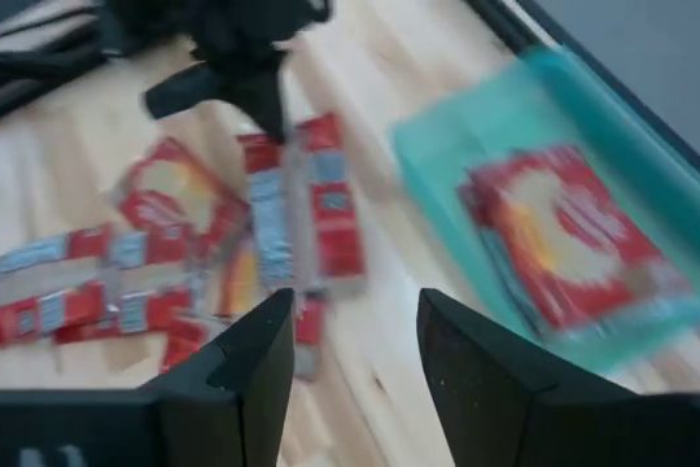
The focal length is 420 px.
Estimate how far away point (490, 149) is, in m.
0.431
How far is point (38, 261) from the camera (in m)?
0.446
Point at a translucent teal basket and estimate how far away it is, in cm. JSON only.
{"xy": [545, 104], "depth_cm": 43.1}
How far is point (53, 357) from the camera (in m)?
0.429
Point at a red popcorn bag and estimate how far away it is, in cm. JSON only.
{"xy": [591, 267], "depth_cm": 32.3}
